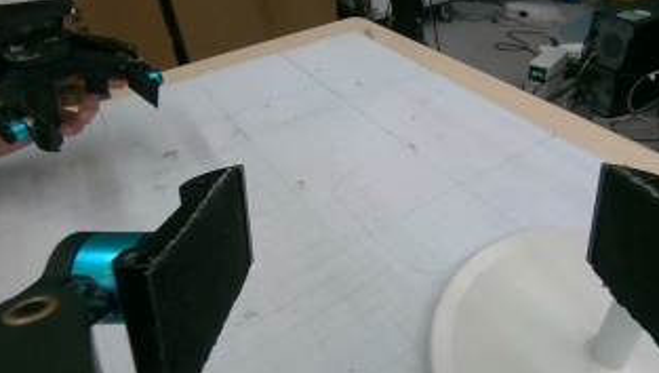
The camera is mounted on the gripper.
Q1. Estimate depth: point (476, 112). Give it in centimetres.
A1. Approximately 50.0 centimetres

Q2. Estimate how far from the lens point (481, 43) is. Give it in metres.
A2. Approximately 2.302 metres

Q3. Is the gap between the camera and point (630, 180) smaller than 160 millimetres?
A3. Yes

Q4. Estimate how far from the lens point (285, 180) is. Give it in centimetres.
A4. Approximately 44.4 centimetres

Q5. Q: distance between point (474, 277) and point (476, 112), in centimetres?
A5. Approximately 25.0 centimetres

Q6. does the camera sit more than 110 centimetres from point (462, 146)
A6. No

